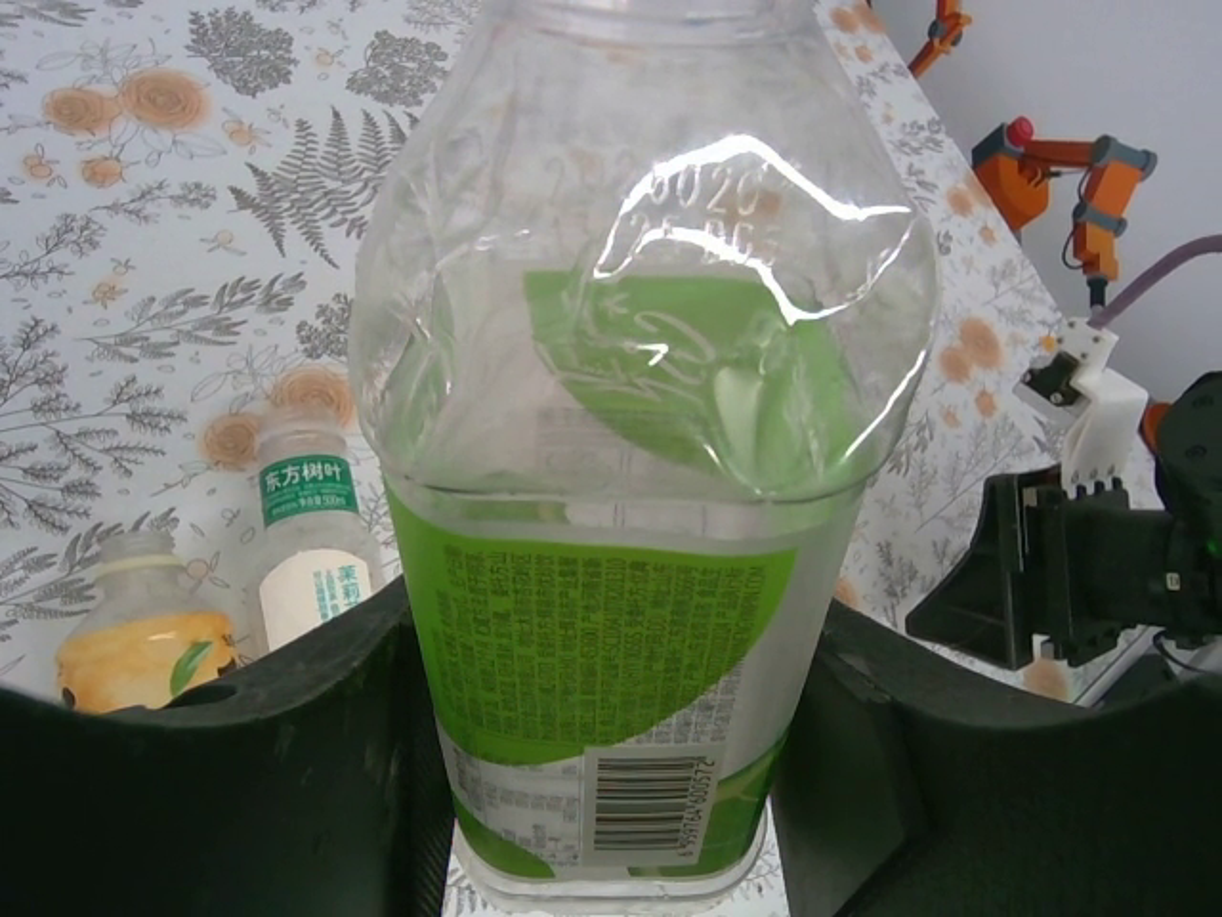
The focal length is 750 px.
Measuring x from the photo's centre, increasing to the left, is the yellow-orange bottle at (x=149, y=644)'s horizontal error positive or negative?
Positive
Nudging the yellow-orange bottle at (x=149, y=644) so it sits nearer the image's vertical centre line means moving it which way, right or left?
Right
